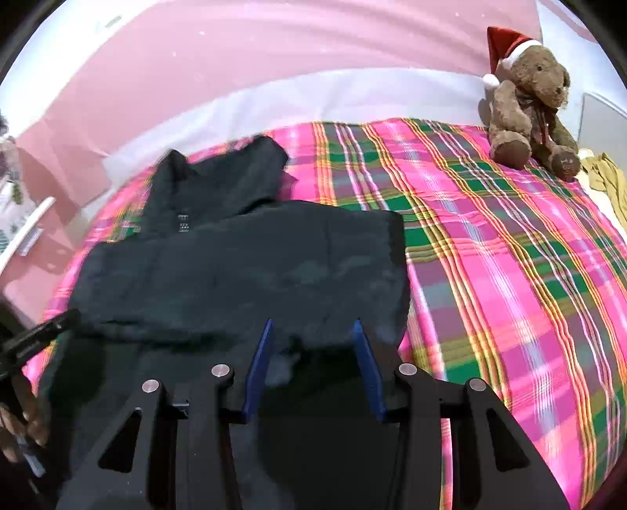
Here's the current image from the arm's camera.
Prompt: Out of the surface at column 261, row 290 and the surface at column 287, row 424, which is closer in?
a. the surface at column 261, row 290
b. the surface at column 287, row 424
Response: b. the surface at column 287, row 424

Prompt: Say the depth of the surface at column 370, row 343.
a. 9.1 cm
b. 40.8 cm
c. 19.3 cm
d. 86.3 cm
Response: a. 9.1 cm

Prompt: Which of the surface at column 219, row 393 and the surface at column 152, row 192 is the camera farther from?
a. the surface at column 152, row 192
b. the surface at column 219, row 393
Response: a. the surface at column 152, row 192

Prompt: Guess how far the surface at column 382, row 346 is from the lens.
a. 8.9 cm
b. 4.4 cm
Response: a. 8.9 cm

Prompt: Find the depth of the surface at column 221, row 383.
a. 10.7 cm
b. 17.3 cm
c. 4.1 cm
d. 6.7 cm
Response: d. 6.7 cm

